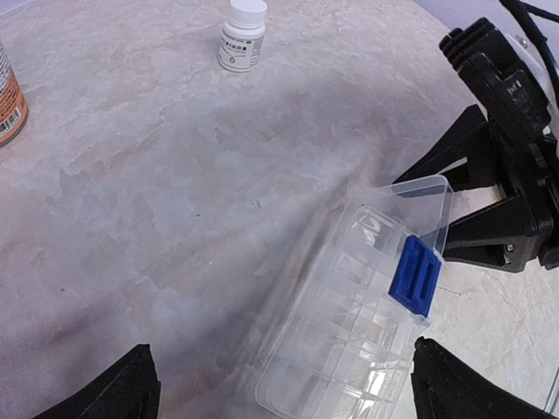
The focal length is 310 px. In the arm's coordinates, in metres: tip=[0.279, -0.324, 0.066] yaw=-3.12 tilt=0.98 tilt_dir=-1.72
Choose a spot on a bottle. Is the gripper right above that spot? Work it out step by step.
Bottle: pixel (243, 26)
Spot straight below the gripper: (255, 363)
Gap right in the image ≈ -0.023 m
Gap up in the image ≈ 0.217 m
Image right, in the arm's axes = (cos(yaw), sin(yaw)) = (cos(-3.12), sin(-3.12)) = (-1.000, -0.022)
Image up, in the arm's axes = (-sin(yaw), cos(yaw)) = (0.022, -1.000)
Move = gap right × image right + gap up × image up = -0.023 × (-1.000, -0.022) + 0.217 × (0.022, -1.000) = (0.028, -0.216) m
New position = tip + move = (0.279, -0.324) + (0.028, -0.216) = (0.307, -0.540) m
Distance to move = √(0.028² + (-0.216)²) = 0.218 m
Lined up (within 0.02 m)? 0.218 ≥ 0.02, so no
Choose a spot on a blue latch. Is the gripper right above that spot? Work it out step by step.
Blue latch: pixel (414, 284)
Spot straight below the gripper: (255, 363)
Gap right in the image ≈ 0.044 m
Gap up in the image ≈ 0.024 m
Image right, in the arm's axes = (cos(yaw), sin(yaw)) = (cos(-3.12), sin(-3.12)) = (-1.000, -0.022)
Image up, in the arm's axes = (-sin(yaw), cos(yaw)) = (0.022, -1.000)
Move = gap right × image right + gap up × image up = 0.044 × (-1.000, -0.022) + 0.024 × (0.022, -1.000) = (-0.043, -0.025) m
New position = tip + move = (0.279, -0.324) + (-0.043, -0.025) = (0.236, -0.349) m
Distance to move = √((-0.043)² + (-0.025)²) = 0.050 m
Lined up (within 0.02 m)? 0.050 ≥ 0.02, so no
